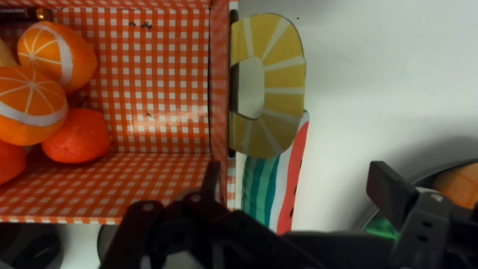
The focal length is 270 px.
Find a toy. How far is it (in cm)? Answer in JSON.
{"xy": [34, 107], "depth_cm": 18.4}
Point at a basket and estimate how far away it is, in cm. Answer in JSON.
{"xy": [157, 88], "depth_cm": 25.4}
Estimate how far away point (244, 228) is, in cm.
8.9
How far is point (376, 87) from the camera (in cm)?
25.6
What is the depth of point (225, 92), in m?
0.16
